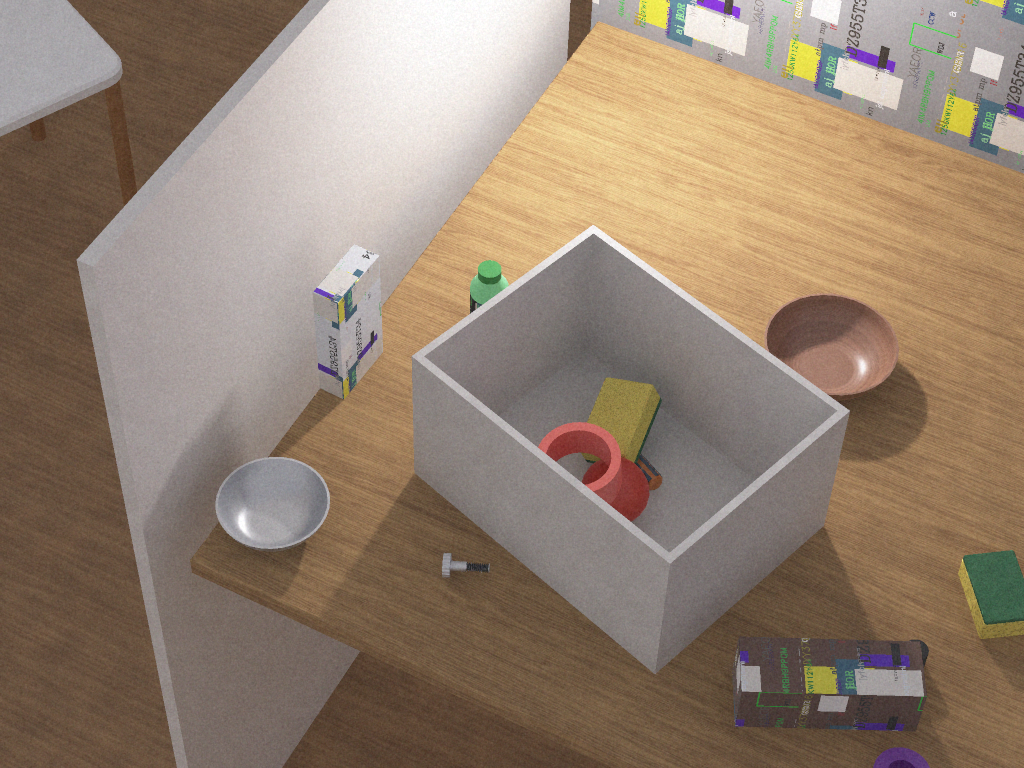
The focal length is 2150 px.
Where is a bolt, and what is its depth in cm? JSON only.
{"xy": [460, 566], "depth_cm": 251.5}
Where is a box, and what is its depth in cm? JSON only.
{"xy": [348, 321], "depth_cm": 260.5}
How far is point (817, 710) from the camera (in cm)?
237.7
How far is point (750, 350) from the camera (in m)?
2.48
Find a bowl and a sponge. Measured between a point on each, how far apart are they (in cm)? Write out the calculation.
Bowl: pixel (834, 343), depth ≈ 276.5 cm
Sponge: pixel (625, 415), depth ≈ 260.0 cm
Offset in the image plane ≈ 29.2 cm
Depth offset = 276.5 − 260.0 = 16.5 cm
Distance = √(offset in the image plane² + depth offset²) = √(29.2² + 16.5²) = 33.5 cm
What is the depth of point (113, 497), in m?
3.64
